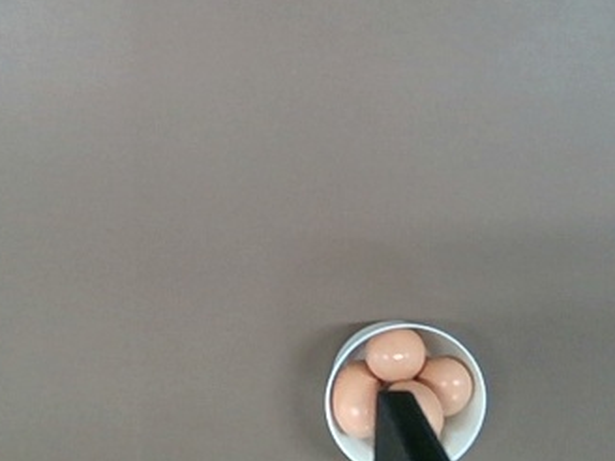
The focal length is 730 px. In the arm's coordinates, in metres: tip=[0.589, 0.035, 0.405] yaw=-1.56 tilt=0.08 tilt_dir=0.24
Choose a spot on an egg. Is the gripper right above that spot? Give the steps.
Egg: pixel (396, 353)
Going straight down, the gripper lands at: (207, 197)
Offset right in the picture: about 0.137 m
Offset up in the picture: about -0.110 m
Picture right, in the arm's axes = (cos(yaw), sin(yaw)) = (cos(-1.56), sin(-1.56)) = (0.011, -1.000)
Picture up, in the arm's axes = (-sin(yaw), cos(yaw)) = (1.000, 0.011)
Move = offset right * picture right + offset up * picture up = 0.137 * (0.011, -1.000) + (-0.110) * (1.000, 0.011) = (-0.108, -0.138) m
Target = tip + move = (0.589, 0.035) + (-0.108, -0.138) = (0.481, -0.103) m
Length of the move = sqrt((-0.108)^2 + (-0.138)^2) = 0.175 m
Lined up (within 0.02 m)? 0.175 >= 0.02, so no
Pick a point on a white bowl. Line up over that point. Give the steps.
White bowl: pixel (464, 428)
Going straight down, the gripper lands at: (207, 197)
Offset right in the picture: about 0.186 m
Offset up in the picture: about -0.166 m
Picture right, in the arm's axes = (cos(yaw), sin(yaw)) = (cos(-1.56), sin(-1.56)) = (0.011, -1.000)
Picture up, in the arm's axes = (-sin(yaw), cos(yaw)) = (1.000, 0.011)
Move = offset right * picture right + offset up * picture up = 0.186 * (0.011, -1.000) + (-0.166) * (1.000, 0.011) = (-0.164, -0.188) m
Target = tip + move = (0.589, 0.035) + (-0.164, -0.188) = (0.425, -0.153) m
Length of the move = sqrt((-0.164)^2 + (-0.188)^2) = 0.249 m
Lined up before the move (within 0.02 m)? 0.249 >= 0.02, so no
